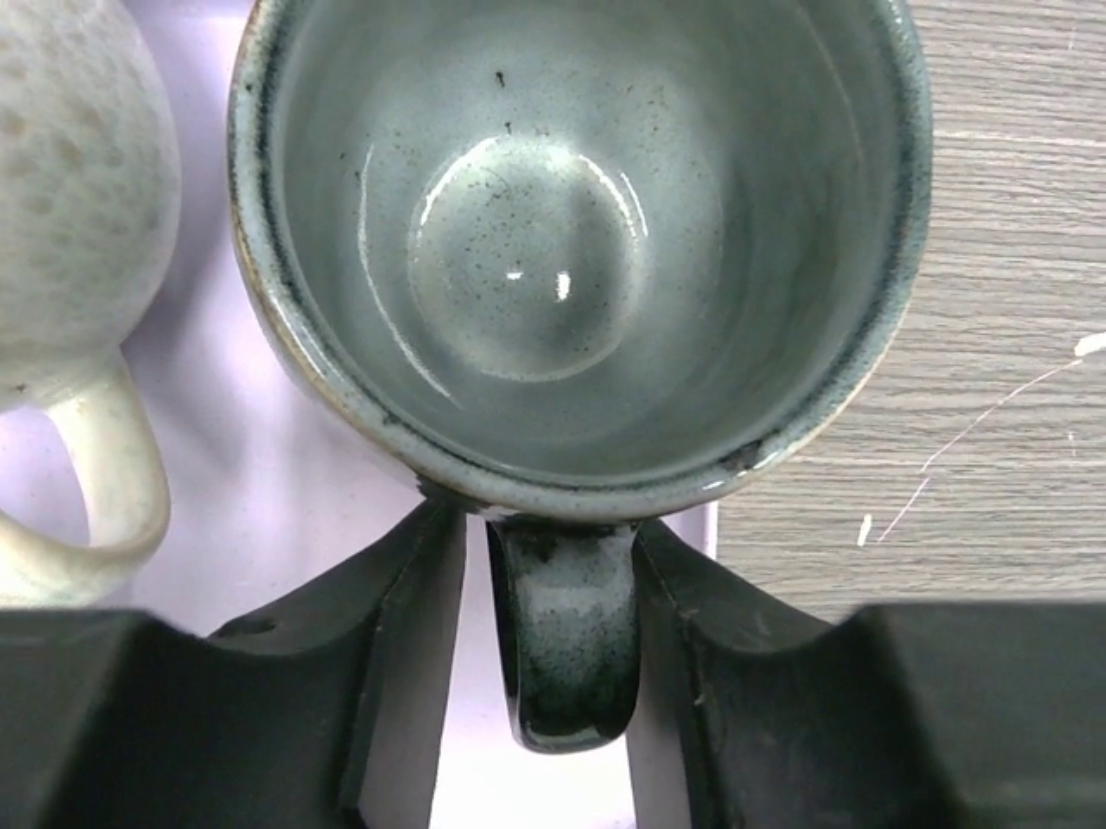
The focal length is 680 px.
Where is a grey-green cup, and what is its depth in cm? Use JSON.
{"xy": [584, 251], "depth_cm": 14.0}
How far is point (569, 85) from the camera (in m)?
0.126
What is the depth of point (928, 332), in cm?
17.7
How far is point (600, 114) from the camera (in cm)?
12.9
